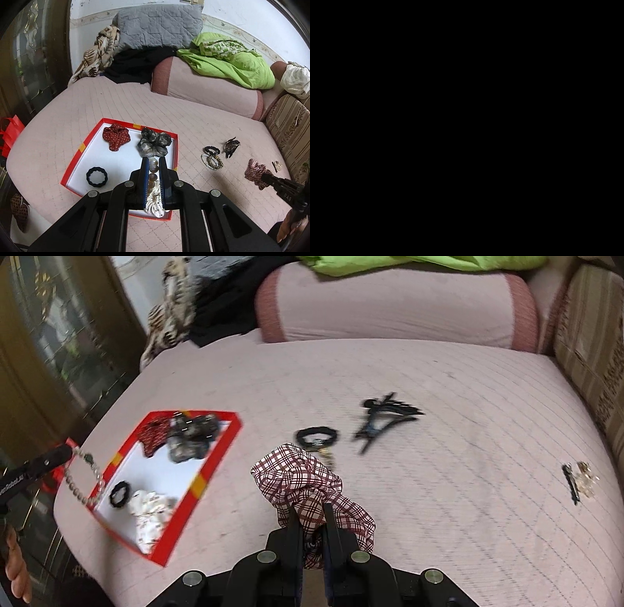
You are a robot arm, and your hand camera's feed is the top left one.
Q1. How wide should I open the fingers to get around the red dotted scrunchie at (x=116, y=136), in centimetres? Format: JSON
A1. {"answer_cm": 7.3}

Q2. Camera distance of the dark grey scrunchie at (x=154, y=144), in centimetres? Format: JSON
A2. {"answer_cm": 32.0}

Q3. Could you figure out which of the white spotted scrunchie at (x=155, y=205) and the red dotted scrunchie at (x=116, y=136) is farther away? Format: JSON
A3. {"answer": "red dotted scrunchie"}

